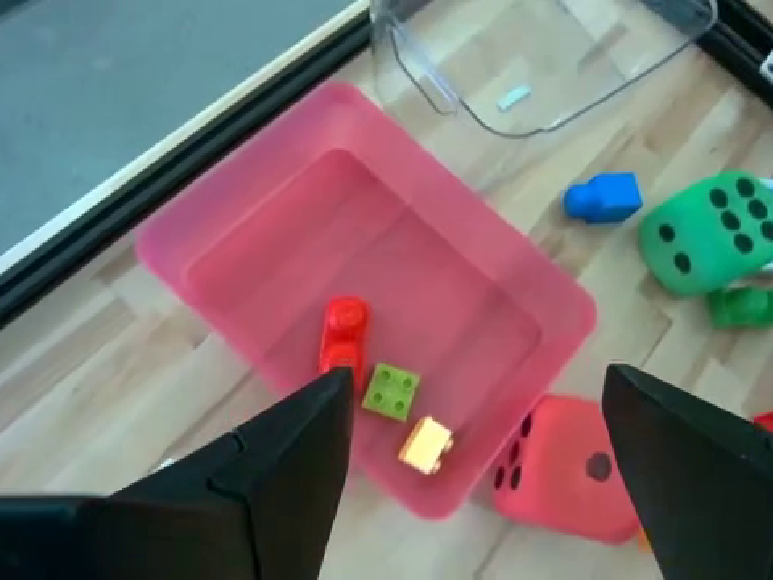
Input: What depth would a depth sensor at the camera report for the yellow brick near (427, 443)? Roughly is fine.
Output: roughly 14 inches
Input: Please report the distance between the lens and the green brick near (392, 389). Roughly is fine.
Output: roughly 14 inches
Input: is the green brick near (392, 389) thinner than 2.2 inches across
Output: yes
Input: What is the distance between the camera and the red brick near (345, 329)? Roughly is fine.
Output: roughly 14 inches
